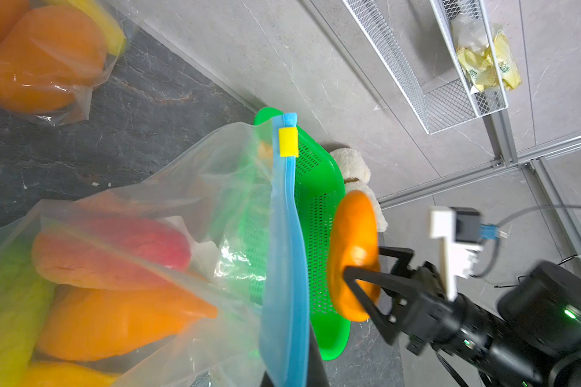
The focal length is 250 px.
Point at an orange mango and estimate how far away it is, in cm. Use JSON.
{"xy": [47, 61], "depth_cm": 22.5}
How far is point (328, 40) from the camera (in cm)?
46.2
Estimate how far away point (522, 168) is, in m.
0.740
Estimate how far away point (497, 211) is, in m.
0.753
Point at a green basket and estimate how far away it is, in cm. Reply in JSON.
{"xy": [318, 175], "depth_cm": 58.7}
